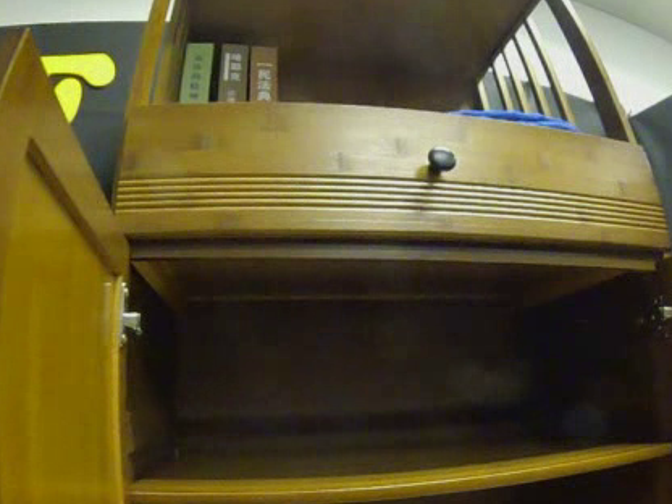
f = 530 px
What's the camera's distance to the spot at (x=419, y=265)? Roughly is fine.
47 cm.
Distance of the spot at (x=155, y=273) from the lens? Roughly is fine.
52 cm.
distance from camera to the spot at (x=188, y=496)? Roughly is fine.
34 cm.
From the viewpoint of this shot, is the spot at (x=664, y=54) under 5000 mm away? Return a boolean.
True
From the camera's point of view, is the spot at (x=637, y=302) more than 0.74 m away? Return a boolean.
False
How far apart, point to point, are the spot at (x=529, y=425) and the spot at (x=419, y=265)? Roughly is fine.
45 cm.
